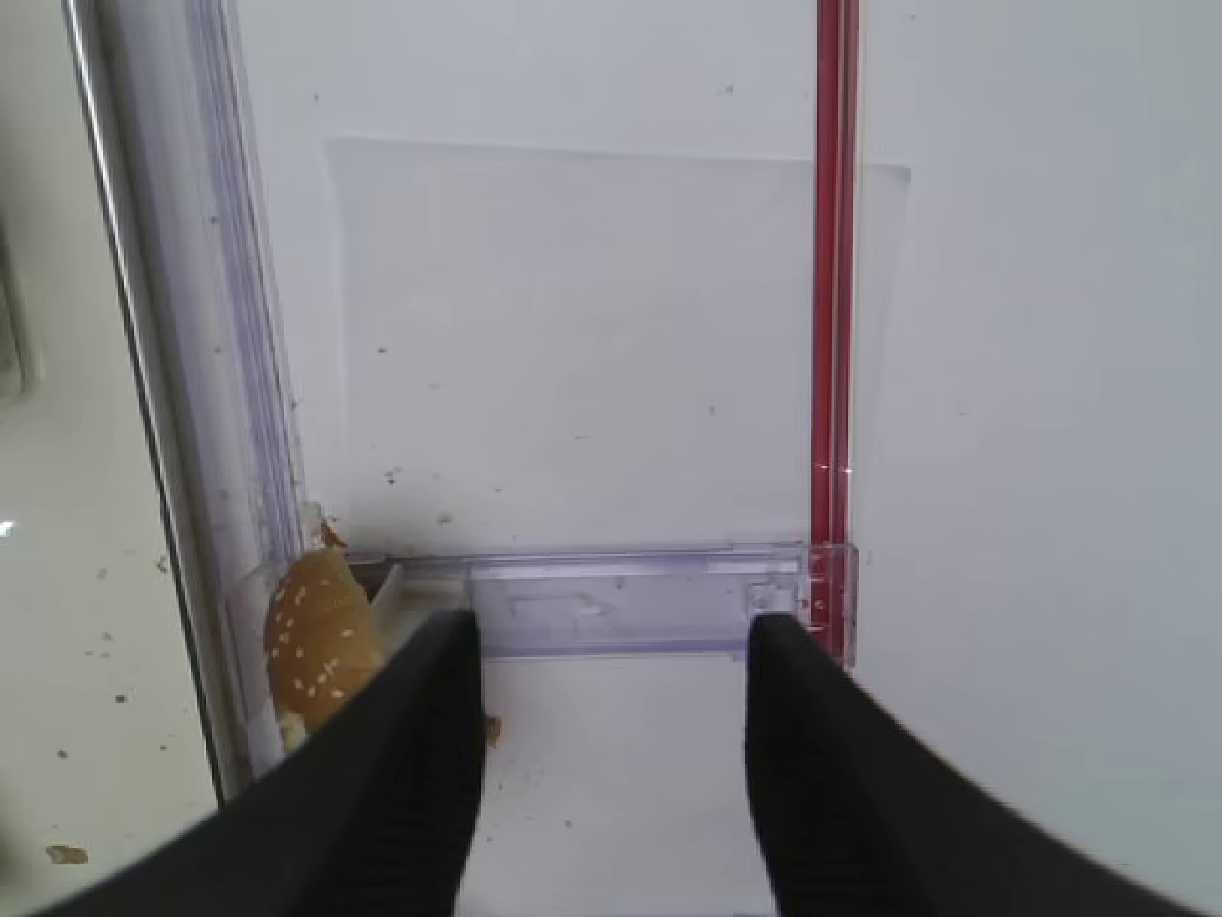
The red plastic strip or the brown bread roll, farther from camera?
the red plastic strip
